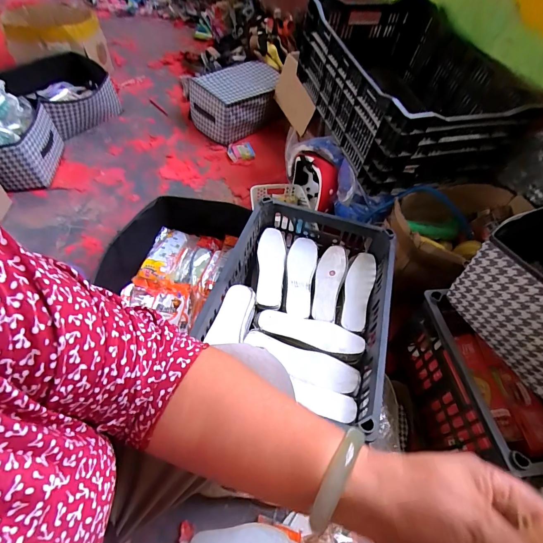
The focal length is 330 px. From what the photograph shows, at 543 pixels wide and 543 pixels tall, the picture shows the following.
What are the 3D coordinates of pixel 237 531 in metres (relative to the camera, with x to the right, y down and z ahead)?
(-0.065, 0.497, 0.629)

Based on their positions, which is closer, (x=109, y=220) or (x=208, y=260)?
(x=208, y=260)

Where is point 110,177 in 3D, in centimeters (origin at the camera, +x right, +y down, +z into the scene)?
(-64.7, -37.6, 132.4)

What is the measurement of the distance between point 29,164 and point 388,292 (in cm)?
129.6

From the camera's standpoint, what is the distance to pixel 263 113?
146.3 cm

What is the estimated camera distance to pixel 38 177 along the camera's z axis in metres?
1.240

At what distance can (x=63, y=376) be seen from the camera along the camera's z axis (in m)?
0.208

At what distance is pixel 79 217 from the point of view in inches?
46.78

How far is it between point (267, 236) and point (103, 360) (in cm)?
66.0

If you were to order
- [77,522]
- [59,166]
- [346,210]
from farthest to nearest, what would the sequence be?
[59,166]
[346,210]
[77,522]

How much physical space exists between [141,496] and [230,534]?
0.391 metres

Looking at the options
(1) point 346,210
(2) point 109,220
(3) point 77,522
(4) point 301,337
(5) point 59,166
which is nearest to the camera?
(3) point 77,522

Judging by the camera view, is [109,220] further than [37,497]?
Yes

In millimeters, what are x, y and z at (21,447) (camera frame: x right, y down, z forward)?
(-141, 100, 187)

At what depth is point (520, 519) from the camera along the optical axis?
0.205m

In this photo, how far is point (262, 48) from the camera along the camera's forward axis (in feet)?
5.197

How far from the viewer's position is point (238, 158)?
1.416 m

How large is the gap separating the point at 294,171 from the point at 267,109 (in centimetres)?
45.8

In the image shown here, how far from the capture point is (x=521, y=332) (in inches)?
21.51

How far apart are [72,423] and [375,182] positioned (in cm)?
78.8

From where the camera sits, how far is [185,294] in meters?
0.927

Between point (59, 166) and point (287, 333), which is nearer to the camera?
point (287, 333)

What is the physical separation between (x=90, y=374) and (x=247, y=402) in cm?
11.9
